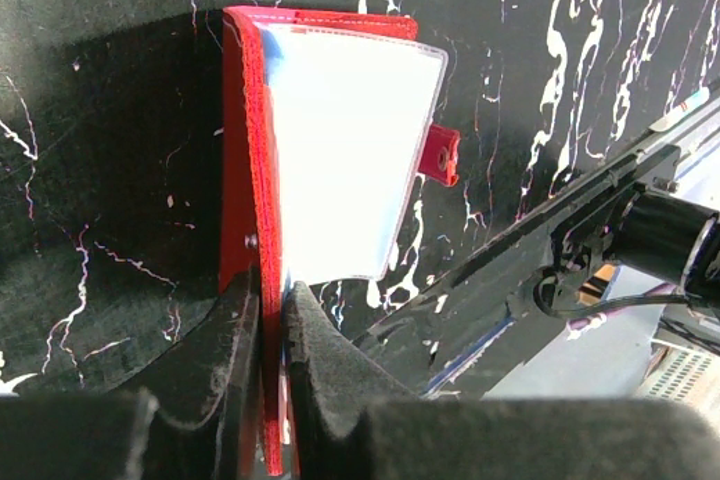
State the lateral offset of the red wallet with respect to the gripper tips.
3 mm to the left
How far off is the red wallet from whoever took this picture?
125 mm
